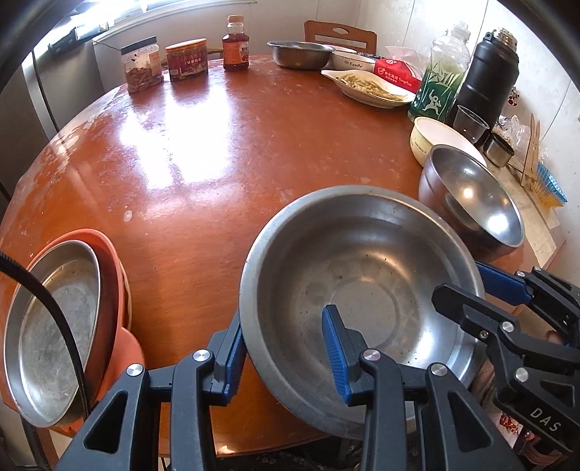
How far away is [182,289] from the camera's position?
0.143 metres

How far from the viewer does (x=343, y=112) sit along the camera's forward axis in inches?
12.29

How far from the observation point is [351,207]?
0.146 metres

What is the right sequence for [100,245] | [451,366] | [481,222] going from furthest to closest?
1. [481,222]
2. [100,245]
3. [451,366]

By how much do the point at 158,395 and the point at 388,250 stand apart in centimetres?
15.8

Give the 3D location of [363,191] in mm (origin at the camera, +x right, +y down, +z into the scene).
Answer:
(48, -29, 144)

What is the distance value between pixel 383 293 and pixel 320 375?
0.071 meters

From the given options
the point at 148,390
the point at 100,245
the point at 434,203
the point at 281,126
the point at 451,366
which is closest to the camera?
the point at 148,390

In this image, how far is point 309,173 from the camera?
0.218 m

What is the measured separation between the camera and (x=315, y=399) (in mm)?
78

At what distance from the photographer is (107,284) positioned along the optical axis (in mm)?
98

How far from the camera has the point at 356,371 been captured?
6.9cm

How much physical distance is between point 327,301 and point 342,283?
0.017 metres

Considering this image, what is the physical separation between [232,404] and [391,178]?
25.0 centimetres

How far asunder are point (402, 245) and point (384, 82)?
443 mm

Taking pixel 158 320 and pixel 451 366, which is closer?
pixel 451 366

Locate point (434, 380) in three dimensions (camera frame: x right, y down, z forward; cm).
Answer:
(5.0, 4.9, 5.5)

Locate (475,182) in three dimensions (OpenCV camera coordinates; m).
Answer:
(0.190, -0.059, 0.175)

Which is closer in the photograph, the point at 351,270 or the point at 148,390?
the point at 148,390

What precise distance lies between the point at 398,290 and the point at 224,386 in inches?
5.07

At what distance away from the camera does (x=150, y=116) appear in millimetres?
291

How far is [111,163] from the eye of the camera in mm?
221
